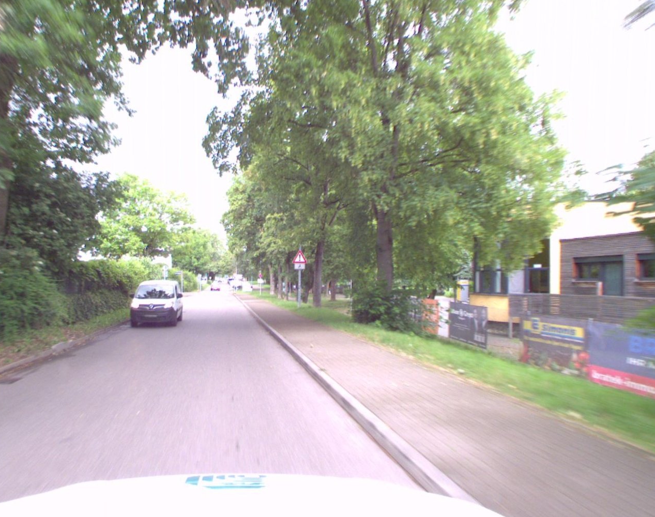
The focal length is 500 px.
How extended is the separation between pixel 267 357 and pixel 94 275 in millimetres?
10871

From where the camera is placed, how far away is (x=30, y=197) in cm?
1157

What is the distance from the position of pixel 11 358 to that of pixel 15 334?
1532 millimetres

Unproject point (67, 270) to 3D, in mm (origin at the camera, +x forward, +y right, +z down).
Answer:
(13189, -7512, 339)

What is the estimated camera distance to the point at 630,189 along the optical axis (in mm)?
5283

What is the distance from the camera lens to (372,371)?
831cm

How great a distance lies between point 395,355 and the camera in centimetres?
1007

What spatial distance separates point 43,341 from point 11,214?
3.39 m

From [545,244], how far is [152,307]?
12979 millimetres

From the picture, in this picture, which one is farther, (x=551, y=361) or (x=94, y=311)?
(x=551, y=361)

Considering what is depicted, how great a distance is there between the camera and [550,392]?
640cm

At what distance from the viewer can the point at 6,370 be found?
7966 millimetres

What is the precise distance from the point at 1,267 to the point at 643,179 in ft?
38.3

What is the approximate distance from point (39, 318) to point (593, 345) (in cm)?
1590

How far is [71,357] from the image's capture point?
10.0m

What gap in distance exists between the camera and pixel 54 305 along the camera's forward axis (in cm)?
1181

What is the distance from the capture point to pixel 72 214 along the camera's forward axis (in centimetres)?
1227

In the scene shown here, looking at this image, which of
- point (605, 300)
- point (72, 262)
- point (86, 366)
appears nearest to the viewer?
point (86, 366)

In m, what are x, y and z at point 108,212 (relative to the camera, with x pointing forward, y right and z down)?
(13.07, -6.16, -1.29)

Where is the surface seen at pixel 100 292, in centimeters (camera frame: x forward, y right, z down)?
(1912, -945, 134)

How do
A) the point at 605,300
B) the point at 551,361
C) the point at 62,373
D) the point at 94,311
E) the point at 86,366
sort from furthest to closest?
the point at 605,300 > the point at 551,361 > the point at 94,311 > the point at 86,366 > the point at 62,373
